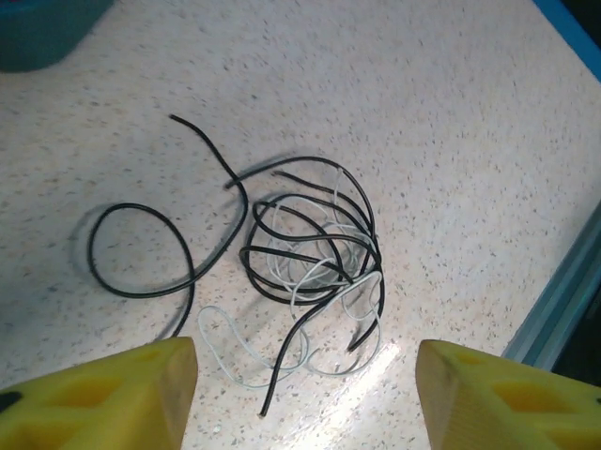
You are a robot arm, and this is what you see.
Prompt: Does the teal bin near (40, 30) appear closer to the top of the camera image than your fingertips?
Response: Yes

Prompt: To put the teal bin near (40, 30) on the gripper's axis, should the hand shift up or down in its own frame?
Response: Up

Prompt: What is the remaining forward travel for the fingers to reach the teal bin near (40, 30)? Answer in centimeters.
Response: 15.8 centimeters

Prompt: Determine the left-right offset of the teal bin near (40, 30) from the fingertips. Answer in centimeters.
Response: Left: 14.8 centimeters

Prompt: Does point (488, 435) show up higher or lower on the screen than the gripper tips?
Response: Lower

